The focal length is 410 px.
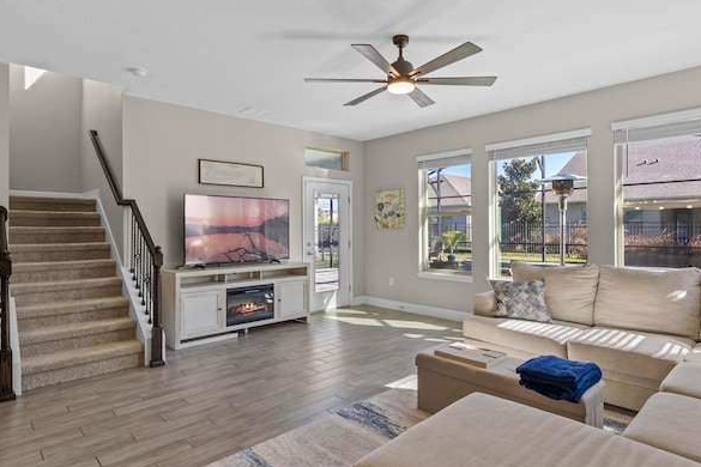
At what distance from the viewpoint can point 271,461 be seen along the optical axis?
2214 mm

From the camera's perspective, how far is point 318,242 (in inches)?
251

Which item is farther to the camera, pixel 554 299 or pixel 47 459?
pixel 554 299

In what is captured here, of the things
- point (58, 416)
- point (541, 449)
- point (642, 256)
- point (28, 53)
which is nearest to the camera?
point (541, 449)

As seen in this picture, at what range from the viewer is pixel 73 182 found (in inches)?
251

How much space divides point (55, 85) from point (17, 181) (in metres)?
1.56

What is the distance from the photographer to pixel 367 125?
5857 mm

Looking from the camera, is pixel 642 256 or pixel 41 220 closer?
pixel 642 256

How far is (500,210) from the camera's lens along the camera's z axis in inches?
208

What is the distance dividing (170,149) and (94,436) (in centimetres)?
336

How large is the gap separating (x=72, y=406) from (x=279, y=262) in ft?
9.79

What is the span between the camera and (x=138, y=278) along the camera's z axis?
181 inches

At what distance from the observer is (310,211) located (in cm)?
625

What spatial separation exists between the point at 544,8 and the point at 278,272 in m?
4.27

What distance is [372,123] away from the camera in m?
5.78

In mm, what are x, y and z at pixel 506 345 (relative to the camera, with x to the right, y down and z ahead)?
(1300, 935, 3347)

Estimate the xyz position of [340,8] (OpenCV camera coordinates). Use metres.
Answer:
(-0.06, -1.52, 2.79)

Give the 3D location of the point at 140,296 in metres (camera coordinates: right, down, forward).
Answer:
(-2.20, 0.66, 4.33)

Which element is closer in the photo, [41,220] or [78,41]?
[78,41]

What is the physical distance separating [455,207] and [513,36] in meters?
2.87

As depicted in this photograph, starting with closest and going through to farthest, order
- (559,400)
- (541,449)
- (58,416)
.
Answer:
(541,449)
(559,400)
(58,416)

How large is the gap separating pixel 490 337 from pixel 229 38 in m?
3.25

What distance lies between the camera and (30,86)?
614 cm
